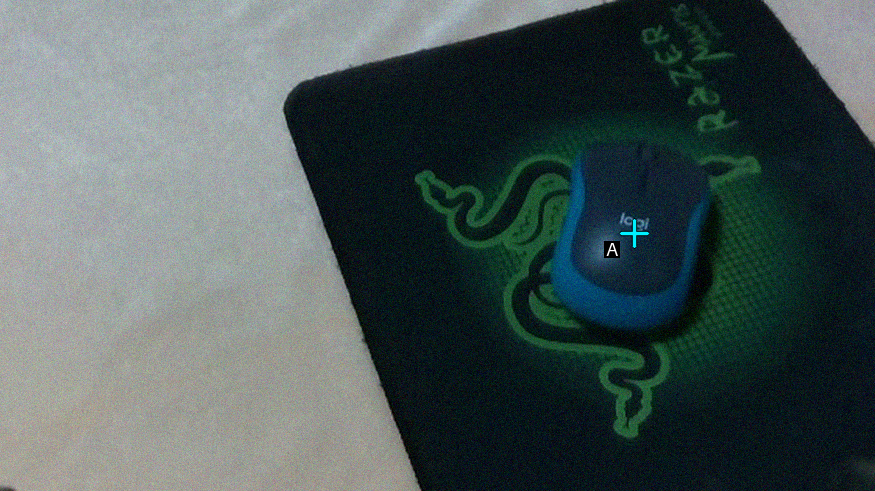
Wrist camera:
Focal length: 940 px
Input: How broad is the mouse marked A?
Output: 5.2 cm
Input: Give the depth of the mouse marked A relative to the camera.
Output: 36.8 cm
